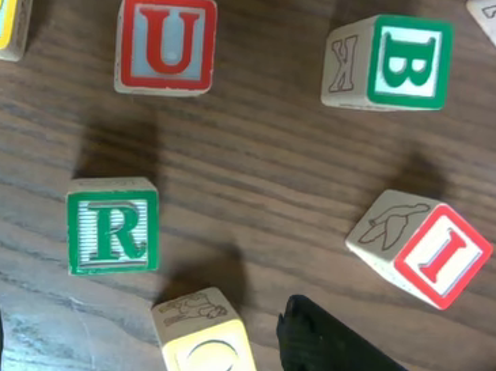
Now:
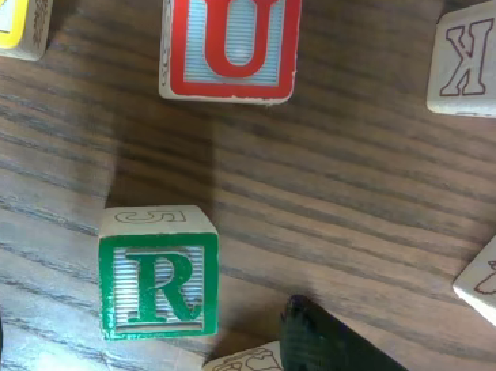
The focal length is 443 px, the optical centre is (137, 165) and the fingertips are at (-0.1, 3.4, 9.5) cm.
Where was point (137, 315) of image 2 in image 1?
[97, 255]
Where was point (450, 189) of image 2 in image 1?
[341, 165]
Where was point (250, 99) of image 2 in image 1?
[180, 91]
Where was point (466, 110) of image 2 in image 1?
[344, 102]
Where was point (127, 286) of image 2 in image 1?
[89, 232]
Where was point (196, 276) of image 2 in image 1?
[141, 225]
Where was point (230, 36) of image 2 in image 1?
[165, 43]
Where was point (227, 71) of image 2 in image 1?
[163, 69]
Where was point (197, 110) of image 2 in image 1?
[144, 102]
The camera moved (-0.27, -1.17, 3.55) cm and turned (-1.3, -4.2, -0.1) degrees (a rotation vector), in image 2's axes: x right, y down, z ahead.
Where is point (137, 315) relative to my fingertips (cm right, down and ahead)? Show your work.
Same point in image 1: (97, 255)
Lens distortion: small
With the camera's turn undone = (97, 255) rotated by (1.3, 4.2, 0.1) degrees = (130, 244)
Disparity in y = 244 − 315 = -71 px
Pixels from centre = 244 − 165 = 79 px
Depth = (focal length × move down − pixels from centre × move ahead) ÷ disparity = (443 × (-1.17) − 79 × 3.55) ÷ (-71) = (-518.31 − 280.45) ÷ (-71) = -798.76 ÷ (-71) = 11.3 cm
Right of the camera = (x − centre x) × depth ÷ focal length = (137 − 137) × 11.3 ÷ 443 = 0.0 cm
Down from the camera = (y − centre y) × depth ÷ focal length = (315 − 165) × 11.3 ÷ 443 = 3.8 cm
Offset = (right, down, depth) − fingertips = (0.0, 3.8, 11.3) − (-0.1, 3.4, 9.5) = (0.1, 0.4, 1.8) cm
If I closed now, would that point be between the fingertips? maybe
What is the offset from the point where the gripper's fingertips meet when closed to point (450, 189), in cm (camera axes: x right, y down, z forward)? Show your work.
Same point in image 1: (341, 165)
Lens distortion: small
With the camera's turn undone = (341, 165) rotated by (1.3, 4.2, 0.1) degrees = (382, 155)
Disparity in x = 382 − 450 = -68 px
Pixels from centre = 382 − 137 = 245 px
Depth = (focal length × move right − pixels from centre × move ahead) ÷ disparity = (443 × (-0.27) − 245 × 3.55) ÷ (-68) = (-119.61 − 869.75) ÷ (-68) = -989.36 ÷ (-68) = 14.5 cm
Right of the camera = (x − centre x) × depth ÷ focal length = (450 − 137) × 14.5 ÷ 443 = 10.2 cm
Down from the camera = (y − centre y) × depth ÷ focal length = (189 − 165) × 14.5 ÷ 443 = 0.8 cm
Offset = (right, down, depth) − fingertips = (10.2, 0.8, 14.5) − (-0.1, 3.4, 9.5) = (10.3, -2.6, 5.0) cm
If I closed now, would that point be between the fingertips? no
